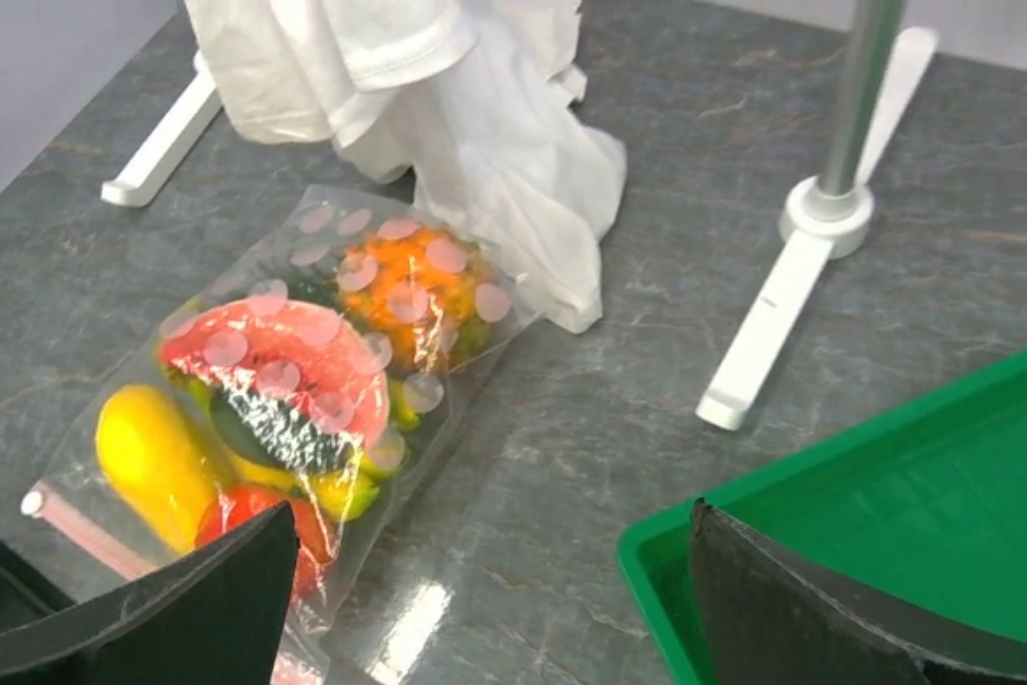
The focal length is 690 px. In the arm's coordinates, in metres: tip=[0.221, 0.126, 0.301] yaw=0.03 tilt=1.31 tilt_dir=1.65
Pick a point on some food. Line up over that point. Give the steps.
Food: at (156, 463)
Where the gripper would land: (588, 664)
Error right in the picture ≈ -0.238 m
Error up in the picture ≈ 0.108 m
Picture right, in the arm's axes = (cos(yaw), sin(yaw)) = (cos(0.03), sin(0.03)) = (1.000, 0.030)
Picture up, in the arm's axes = (-sin(yaw), cos(yaw)) = (-0.030, 1.000)
Move = error right × picture right + error up × picture up = -0.238 × (1.000, 0.030) + 0.108 × (-0.030, 1.000) = (-0.241, 0.101) m
Goal = tip + move = (0.221, 0.126) + (-0.241, 0.101) = (-0.020, 0.227) m
Distance to move = √((-0.241)² + 0.101²) = 0.261 m
Lined up before moving (within 0.02 m)? 0.261 ≥ 0.02, so no
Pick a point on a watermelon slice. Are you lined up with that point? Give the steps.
Watermelon slice: at (265, 345)
Where the gripper would land: (588, 664)
Error right in the picture ≈ -0.172 m
Error up in the picture ≈ 0.174 m
Picture right, in the arm's axes = (cos(yaw), sin(yaw)) = (cos(0.03), sin(0.03)) = (1.000, 0.030)
Picture up, in the arm's axes = (-sin(yaw), cos(yaw)) = (-0.030, 1.000)
Move = error right × picture right + error up × picture up = -0.172 × (1.000, 0.030) + 0.174 × (-0.030, 1.000) = (-0.177, 0.169) m
Goal = tip + move = (0.221, 0.126) + (-0.177, 0.169) = (0.044, 0.295) m
Distance to move = √((-0.177)² + 0.169²) = 0.245 m
Lined up (within 0.02 m)? 0.245 ≥ 0.02, so no
